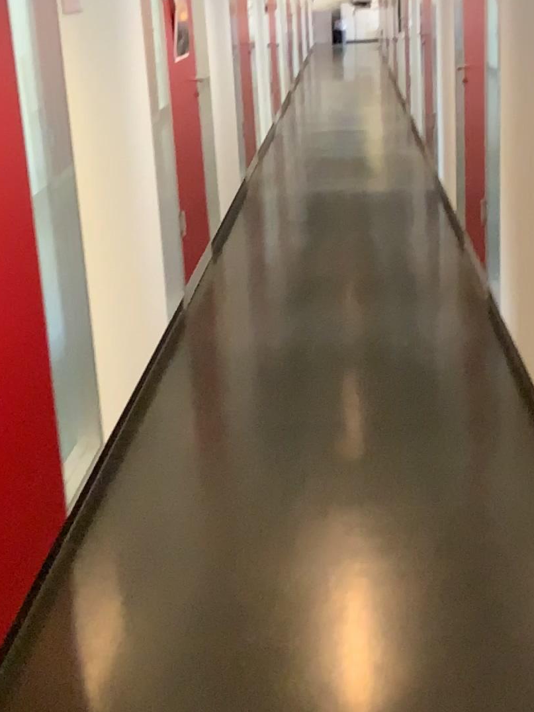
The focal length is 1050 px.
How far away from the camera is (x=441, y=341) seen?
458 centimetres

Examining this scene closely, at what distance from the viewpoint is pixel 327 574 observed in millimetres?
2899

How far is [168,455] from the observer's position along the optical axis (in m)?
3.67

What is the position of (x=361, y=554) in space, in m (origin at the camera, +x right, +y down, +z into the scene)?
(0.26, 0.55, 2.98)

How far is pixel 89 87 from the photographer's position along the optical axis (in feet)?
11.7

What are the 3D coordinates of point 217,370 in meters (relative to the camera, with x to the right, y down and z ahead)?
(-0.20, 0.06, 4.42)

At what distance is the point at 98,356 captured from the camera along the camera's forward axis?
3.61 m

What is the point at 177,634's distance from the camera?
2.70m

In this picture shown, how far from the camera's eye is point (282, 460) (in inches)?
141

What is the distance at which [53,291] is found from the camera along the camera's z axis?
10.2 ft

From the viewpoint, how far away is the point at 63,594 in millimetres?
2914
